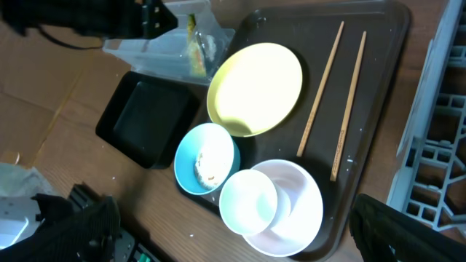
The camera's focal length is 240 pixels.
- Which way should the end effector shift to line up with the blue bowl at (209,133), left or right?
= left
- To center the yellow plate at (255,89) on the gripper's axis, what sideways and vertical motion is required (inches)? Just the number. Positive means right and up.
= 1.6, -1.6
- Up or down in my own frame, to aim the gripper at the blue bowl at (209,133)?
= down
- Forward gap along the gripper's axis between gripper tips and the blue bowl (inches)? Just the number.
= 12.0
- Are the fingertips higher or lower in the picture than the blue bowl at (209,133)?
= lower
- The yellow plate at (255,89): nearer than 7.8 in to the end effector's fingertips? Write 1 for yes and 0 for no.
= 0
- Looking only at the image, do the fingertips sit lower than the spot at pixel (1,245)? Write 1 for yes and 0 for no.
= 0
